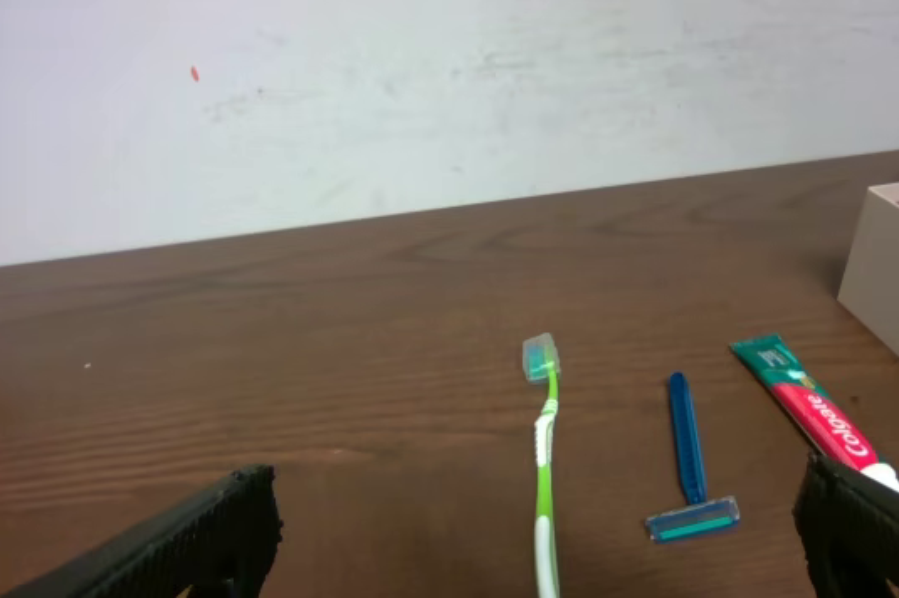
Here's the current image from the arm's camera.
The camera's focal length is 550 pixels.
[request] If I poke the right side of the toothpaste tube at (763,353), as seen in the image, does it move closer to the green toothbrush at (540,348)?
[reply] yes
[request] Would a person facing the camera see the green toothbrush at (540,348) to the left of the toothpaste tube at (763,353)?
[reply] no
